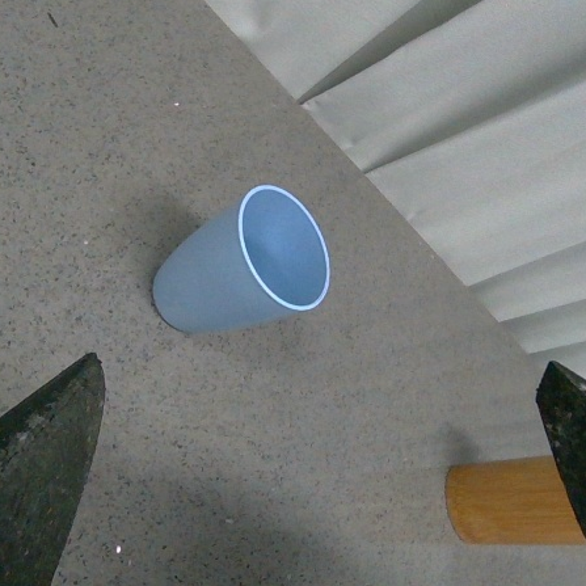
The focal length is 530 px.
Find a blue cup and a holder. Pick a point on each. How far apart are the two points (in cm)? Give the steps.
Blue cup: pixel (244, 264), depth: about 28.3 cm
Holder: pixel (509, 500), depth: about 49.2 cm
Gap across the image: about 32.4 cm
Depth gap = 49.2 - 28.3 = 20.9 cm
Straight-line distance = sqrt(gap across the image^2 + depth gap^2) = sqrt(32.4^2 + 20.9^2) = 38.6 cm
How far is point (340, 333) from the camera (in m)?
0.511
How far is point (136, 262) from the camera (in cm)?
36.0
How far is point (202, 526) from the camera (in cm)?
33.0
